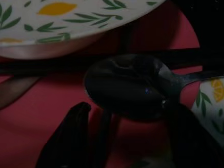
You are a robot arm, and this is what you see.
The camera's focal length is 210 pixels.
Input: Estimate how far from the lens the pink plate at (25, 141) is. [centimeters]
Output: 11.6 centimeters
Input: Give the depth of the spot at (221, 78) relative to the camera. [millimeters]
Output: 149 millimeters
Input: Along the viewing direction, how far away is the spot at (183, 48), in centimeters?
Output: 15.9 centimeters
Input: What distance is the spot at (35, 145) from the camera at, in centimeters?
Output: 11.5 centimeters
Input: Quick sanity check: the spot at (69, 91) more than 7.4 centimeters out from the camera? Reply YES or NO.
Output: YES
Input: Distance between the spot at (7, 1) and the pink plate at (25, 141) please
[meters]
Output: 0.082 meters
